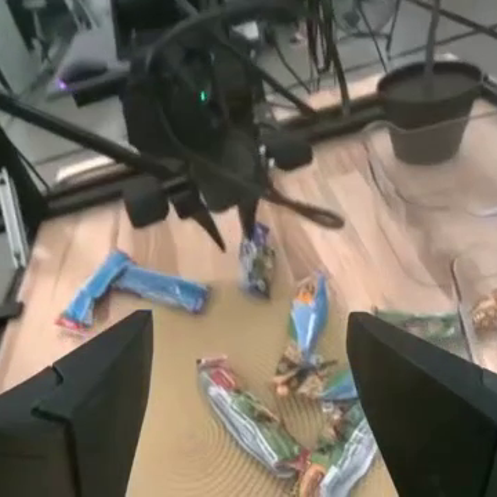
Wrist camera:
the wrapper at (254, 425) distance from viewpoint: 360 mm.
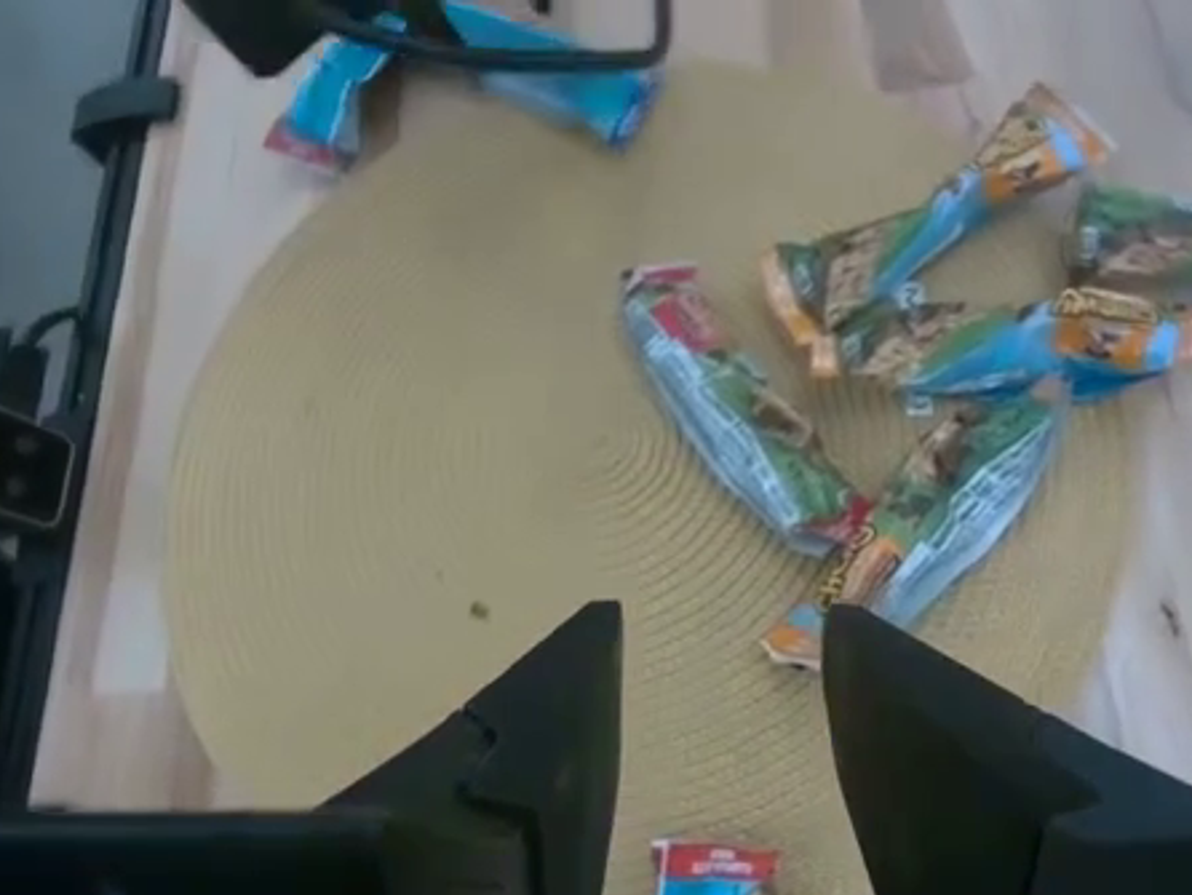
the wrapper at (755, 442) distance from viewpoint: 304 mm.
